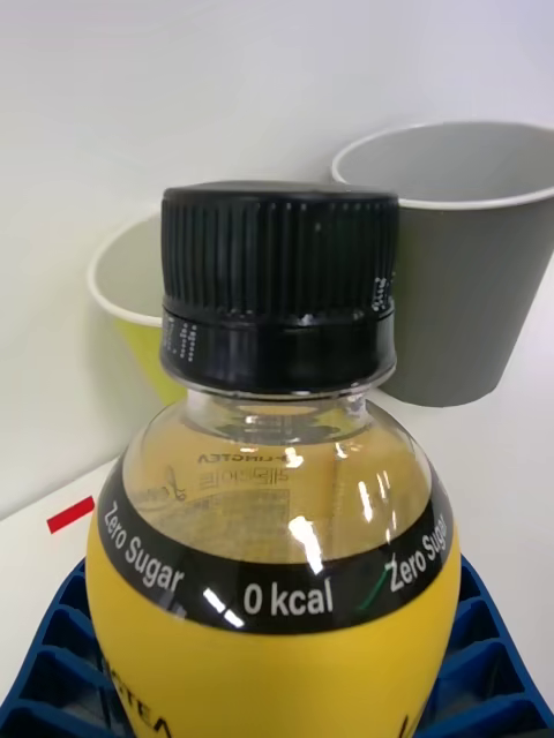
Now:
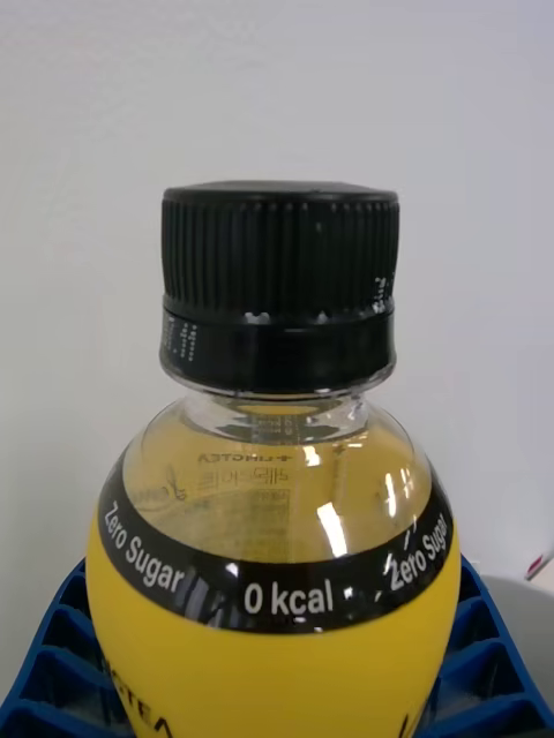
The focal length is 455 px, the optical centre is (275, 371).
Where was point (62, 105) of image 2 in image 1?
out of view
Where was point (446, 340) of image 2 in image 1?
out of view
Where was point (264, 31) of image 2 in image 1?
out of view
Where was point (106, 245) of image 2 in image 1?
out of view
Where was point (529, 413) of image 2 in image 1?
out of view
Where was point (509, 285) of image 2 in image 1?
out of view
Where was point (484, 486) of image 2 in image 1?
[447, 47]
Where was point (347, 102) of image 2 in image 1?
out of view
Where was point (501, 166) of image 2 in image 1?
out of view
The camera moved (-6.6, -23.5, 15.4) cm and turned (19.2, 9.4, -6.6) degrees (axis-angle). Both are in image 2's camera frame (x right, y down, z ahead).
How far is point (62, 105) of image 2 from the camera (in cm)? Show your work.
In image 1: out of view, so can't triangulate
Estimated depth ≈ 22.5 cm
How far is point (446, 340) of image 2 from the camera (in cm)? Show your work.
In image 1: out of view, so can't triangulate
Estimated depth ≈ 33.1 cm
